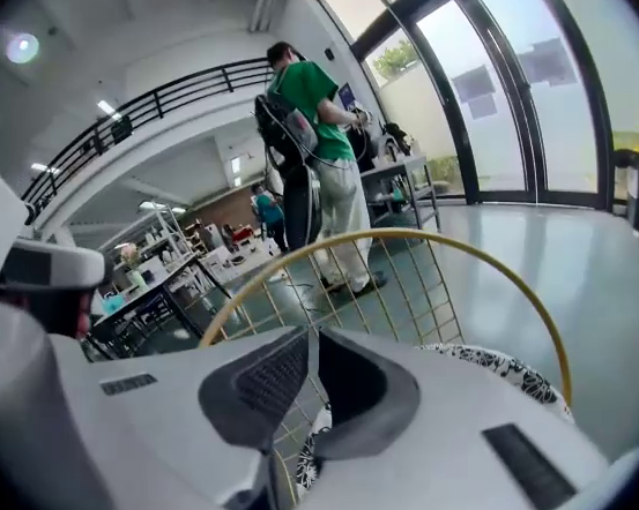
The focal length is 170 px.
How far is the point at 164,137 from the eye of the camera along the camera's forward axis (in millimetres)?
1715

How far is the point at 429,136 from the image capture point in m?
1.78

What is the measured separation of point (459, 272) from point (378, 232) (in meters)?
1.16

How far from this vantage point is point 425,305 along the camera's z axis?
3.107ft

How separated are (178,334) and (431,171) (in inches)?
156.15

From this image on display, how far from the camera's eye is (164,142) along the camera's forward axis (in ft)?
5.70

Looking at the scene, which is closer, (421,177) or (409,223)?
(409,223)

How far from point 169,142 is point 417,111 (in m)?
3.53

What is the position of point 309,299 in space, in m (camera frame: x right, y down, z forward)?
(-0.090, 0.391, 1.511)

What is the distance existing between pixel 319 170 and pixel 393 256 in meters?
1.06

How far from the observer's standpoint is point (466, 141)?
4.644ft

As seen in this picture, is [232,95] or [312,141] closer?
[312,141]

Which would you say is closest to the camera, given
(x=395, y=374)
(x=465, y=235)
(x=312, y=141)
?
(x=395, y=374)

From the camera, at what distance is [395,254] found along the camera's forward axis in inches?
60.89

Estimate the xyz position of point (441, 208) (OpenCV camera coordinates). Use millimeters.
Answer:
(1626, -595, 1995)

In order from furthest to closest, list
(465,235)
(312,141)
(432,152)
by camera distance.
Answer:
(432,152) → (465,235) → (312,141)

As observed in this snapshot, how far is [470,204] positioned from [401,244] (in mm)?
1179

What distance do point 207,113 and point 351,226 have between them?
9.466ft

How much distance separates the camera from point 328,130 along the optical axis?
2.535 ft

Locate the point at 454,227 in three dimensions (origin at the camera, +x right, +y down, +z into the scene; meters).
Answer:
(1.362, -0.253, 1.497)

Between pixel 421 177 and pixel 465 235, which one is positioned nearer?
pixel 465 235

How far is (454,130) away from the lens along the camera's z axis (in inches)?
56.52

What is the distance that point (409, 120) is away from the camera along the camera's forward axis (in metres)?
1.85
